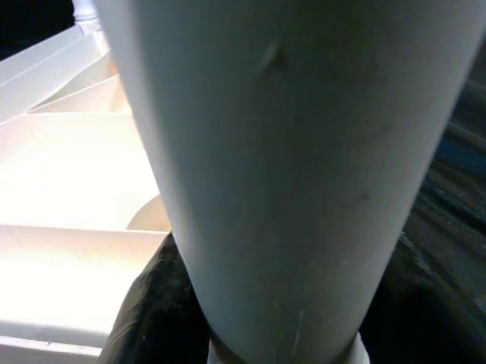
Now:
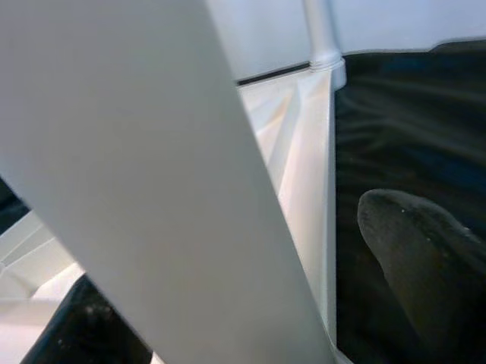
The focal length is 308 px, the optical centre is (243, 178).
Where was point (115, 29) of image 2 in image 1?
out of view
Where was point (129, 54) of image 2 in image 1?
out of view
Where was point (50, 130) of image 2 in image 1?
out of view
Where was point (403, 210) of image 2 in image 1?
on the gripper
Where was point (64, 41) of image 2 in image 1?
out of view
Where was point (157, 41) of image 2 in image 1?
out of view
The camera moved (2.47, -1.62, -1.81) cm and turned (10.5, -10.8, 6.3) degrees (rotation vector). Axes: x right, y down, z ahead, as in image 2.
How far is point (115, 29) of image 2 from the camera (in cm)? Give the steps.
Match in image 1: out of view, so can't triangulate
Estimated depth: about 5.1 cm
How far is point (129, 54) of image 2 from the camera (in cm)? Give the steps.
Match in image 1: out of view, so can't triangulate
Estimated depth: about 5.3 cm
